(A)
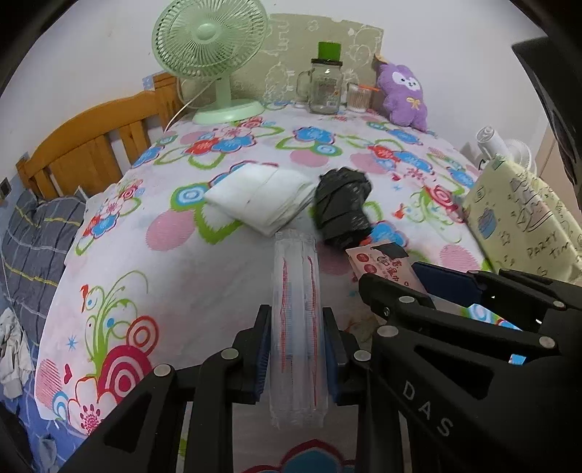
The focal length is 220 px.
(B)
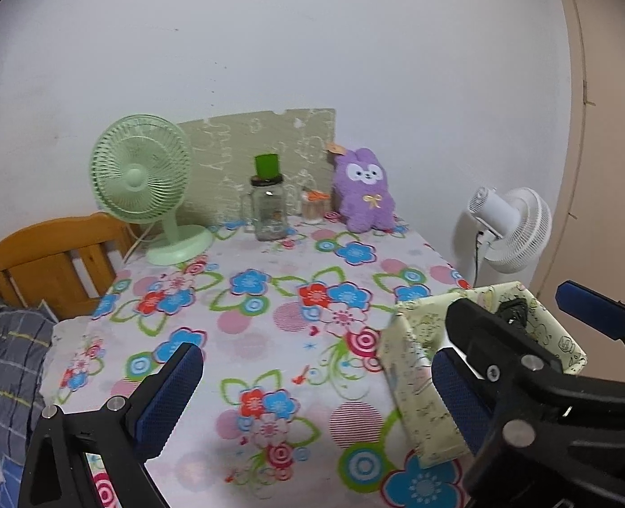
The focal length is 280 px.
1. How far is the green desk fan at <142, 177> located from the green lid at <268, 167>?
Roughly 257 mm
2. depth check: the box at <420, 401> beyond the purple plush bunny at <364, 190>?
No
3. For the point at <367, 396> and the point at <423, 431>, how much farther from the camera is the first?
Roughly 95 mm
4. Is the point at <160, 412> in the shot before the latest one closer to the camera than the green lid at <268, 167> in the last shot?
Yes
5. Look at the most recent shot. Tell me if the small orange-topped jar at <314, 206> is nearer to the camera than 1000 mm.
Yes
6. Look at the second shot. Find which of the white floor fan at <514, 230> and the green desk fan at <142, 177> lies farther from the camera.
The white floor fan
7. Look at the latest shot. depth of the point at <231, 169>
Roughly 665 mm
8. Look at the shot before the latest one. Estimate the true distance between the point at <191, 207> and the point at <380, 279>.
Roughly 195 mm
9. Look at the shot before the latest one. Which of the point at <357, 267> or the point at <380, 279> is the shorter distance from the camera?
The point at <380, 279>
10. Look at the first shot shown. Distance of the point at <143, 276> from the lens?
Roughly 160 mm
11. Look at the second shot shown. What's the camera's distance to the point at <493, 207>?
Roughly 662 mm
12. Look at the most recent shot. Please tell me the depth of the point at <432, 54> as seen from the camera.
Roughly 584 mm
